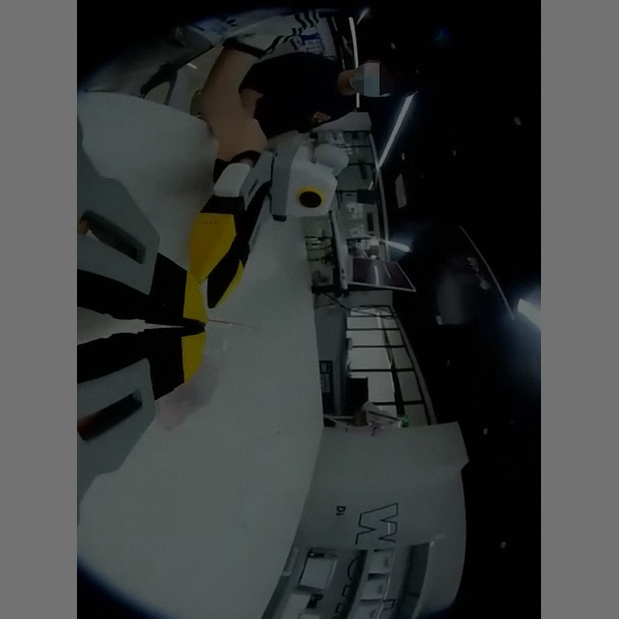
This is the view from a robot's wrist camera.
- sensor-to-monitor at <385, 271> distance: 76.2 centimetres
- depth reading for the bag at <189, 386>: 18.9 centimetres
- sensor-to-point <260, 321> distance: 36.6 centimetres
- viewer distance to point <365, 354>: 497.5 centimetres
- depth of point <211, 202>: 11.2 centimetres
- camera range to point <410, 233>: 422.7 centimetres
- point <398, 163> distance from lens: 358.1 centimetres
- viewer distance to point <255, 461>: 31.0 centimetres
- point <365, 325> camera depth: 560.6 centimetres
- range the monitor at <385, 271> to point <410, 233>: 465.7 centimetres
